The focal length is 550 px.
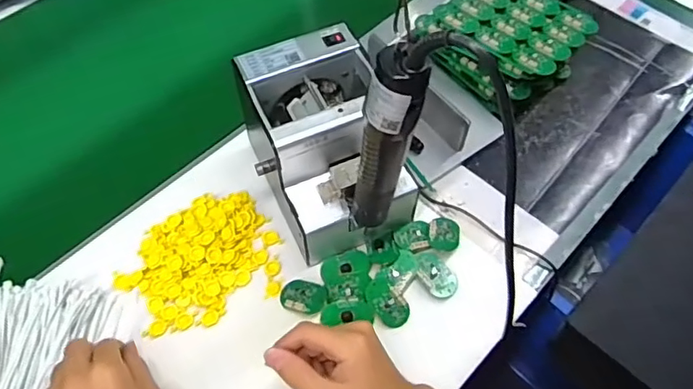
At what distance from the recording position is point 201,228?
1.913 ft

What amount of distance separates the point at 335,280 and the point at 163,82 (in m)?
0.522

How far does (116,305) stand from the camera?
558 millimetres

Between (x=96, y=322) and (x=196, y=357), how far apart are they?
0.109 metres

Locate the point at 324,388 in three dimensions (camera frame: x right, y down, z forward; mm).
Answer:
(-17, 153, 437)

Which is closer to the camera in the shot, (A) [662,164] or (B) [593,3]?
(B) [593,3]

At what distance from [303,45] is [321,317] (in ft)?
0.891

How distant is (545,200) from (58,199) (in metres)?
0.667

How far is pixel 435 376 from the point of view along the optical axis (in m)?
0.521

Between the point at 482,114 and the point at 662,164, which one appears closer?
the point at 482,114

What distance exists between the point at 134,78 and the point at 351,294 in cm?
55.0

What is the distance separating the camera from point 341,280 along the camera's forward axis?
0.562 meters

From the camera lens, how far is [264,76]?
1.762 feet

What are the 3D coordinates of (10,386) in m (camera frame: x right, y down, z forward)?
(-0.299, 0.171, 0.492)

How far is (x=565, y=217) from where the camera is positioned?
0.619 meters

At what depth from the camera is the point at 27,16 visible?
0.778m

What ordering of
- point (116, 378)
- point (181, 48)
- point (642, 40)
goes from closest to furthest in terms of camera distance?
point (116, 378) < point (642, 40) < point (181, 48)

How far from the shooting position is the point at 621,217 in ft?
3.305

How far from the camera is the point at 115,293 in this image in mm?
566

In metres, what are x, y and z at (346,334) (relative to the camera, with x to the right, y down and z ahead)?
(0.000, 0.112, 0.443)

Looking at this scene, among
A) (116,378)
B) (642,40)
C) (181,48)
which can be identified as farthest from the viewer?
(181,48)

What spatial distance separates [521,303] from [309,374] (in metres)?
0.246

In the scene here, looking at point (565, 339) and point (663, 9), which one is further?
point (663, 9)
